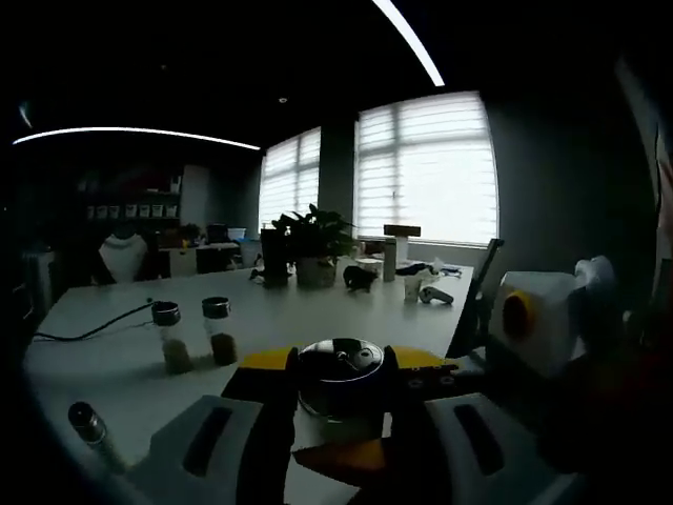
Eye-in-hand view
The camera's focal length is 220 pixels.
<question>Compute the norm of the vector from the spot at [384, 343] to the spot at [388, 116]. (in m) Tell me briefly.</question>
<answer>roughly 2.75 metres</answer>
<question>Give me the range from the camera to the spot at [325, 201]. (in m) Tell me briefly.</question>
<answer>3.02 metres, roughly.</answer>
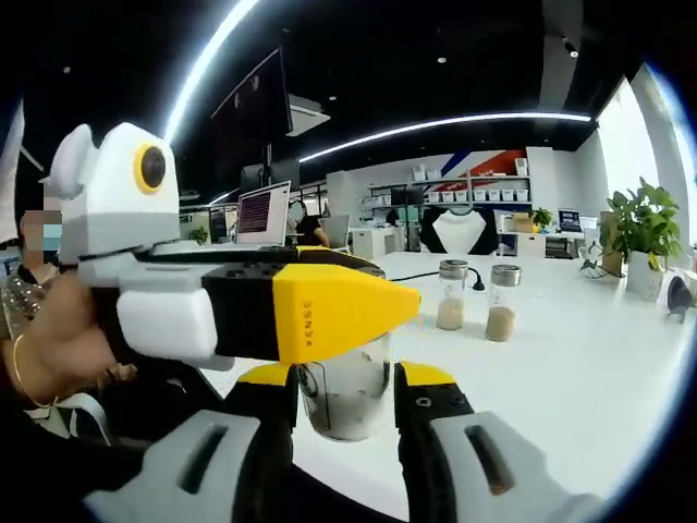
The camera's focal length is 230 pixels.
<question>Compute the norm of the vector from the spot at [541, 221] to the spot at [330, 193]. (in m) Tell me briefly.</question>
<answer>roughly 5.24 metres</answer>
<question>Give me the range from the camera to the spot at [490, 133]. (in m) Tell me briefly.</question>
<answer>3.69 metres, roughly.</answer>
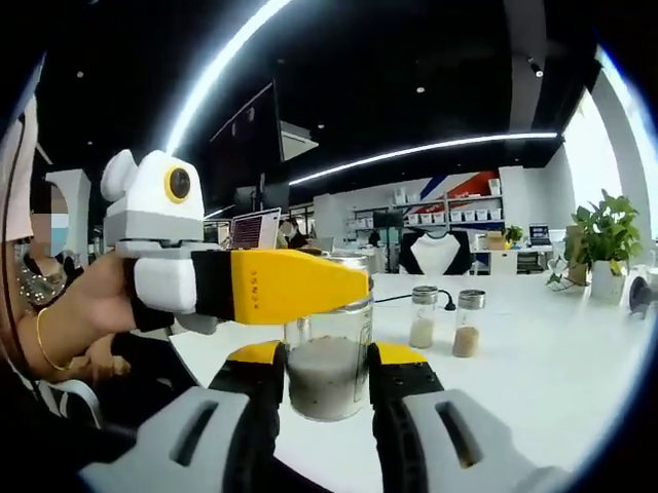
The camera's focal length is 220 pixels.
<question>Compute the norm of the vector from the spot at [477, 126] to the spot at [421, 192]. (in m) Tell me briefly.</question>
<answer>roughly 2.44 metres</answer>
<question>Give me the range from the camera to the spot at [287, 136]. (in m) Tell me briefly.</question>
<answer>2.81 metres, roughly.</answer>
